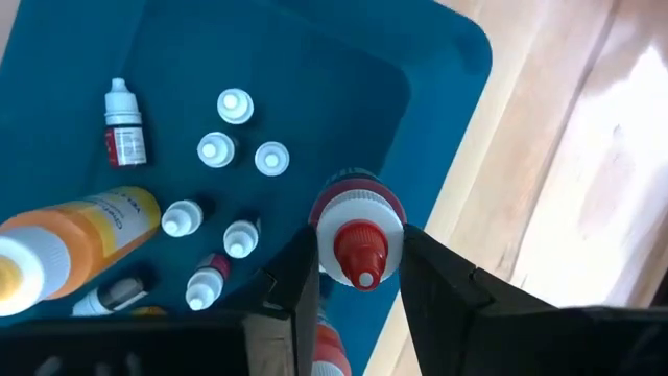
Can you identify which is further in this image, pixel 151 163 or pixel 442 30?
pixel 151 163

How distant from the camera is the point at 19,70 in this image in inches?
5.25

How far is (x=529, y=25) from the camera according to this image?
228 millimetres

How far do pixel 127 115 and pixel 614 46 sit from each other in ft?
1.060

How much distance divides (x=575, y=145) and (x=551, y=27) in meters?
0.085

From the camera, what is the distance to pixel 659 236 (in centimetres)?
26.7

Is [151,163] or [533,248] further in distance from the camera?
[533,248]

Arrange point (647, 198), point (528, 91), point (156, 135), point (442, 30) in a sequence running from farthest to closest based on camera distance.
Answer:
1. point (647, 198)
2. point (528, 91)
3. point (156, 135)
4. point (442, 30)

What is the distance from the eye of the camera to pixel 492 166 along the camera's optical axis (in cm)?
23.7

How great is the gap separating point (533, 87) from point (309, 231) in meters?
0.216

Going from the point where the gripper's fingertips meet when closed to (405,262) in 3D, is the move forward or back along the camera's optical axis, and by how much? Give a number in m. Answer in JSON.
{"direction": "back", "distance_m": 0.017}

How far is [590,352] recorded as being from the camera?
1.42 inches

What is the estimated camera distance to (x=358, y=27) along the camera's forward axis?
0.634 feet

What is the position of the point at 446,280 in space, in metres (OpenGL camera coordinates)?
(0.024, -0.019, -0.069)

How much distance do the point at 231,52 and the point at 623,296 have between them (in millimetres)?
345

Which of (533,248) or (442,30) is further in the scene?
(533,248)

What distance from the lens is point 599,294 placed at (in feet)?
0.870

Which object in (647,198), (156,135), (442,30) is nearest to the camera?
(442,30)

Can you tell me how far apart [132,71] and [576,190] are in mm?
310

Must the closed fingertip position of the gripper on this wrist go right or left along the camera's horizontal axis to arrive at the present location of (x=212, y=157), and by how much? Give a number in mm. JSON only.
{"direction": "left", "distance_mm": 68}

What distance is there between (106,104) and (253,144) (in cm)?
7.9

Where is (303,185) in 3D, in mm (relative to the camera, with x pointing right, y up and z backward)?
(-18, 1, -215)

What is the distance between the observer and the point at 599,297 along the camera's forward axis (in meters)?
0.266

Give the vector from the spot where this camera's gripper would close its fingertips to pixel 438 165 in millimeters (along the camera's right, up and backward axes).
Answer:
(43, 29, -60)

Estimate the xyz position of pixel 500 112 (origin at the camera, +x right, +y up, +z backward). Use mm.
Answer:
(117, 52, -233)

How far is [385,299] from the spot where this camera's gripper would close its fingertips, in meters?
0.071

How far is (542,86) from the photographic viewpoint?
0.771 feet
